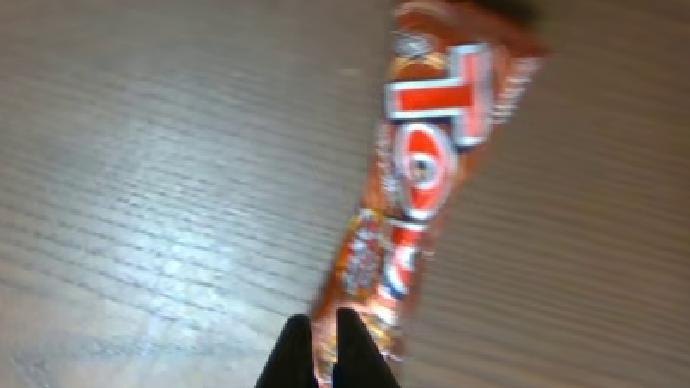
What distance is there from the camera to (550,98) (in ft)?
0.69

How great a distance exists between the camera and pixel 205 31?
0.641ft

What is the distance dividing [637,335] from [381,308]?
0.11m

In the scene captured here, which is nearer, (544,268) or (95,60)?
(95,60)

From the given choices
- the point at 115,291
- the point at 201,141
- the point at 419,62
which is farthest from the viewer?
the point at 115,291

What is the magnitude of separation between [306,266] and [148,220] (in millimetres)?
67

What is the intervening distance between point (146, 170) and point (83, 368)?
100mm

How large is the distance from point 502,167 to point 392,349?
0.09 metres

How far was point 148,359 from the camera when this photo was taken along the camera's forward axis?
0.804 feet

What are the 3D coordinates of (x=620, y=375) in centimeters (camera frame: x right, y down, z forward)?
(12.0, 7.9, 25.8)

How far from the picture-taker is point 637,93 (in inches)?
8.35

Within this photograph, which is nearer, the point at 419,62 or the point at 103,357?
the point at 419,62

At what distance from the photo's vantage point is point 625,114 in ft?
0.70

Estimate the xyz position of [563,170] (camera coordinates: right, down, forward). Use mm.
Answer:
(84, -9, 222)

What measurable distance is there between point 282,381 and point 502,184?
170 mm

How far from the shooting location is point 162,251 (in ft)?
0.74

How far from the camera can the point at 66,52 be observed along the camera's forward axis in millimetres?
195

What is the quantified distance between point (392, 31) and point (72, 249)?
155 mm

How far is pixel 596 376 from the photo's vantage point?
0.26 m

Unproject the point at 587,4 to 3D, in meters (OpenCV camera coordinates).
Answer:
(0.086, -0.068, 0.199)

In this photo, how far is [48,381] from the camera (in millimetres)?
247

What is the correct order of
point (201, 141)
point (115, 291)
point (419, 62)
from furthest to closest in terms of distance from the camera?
1. point (115, 291)
2. point (201, 141)
3. point (419, 62)

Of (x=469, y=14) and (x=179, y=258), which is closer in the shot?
(x=469, y=14)
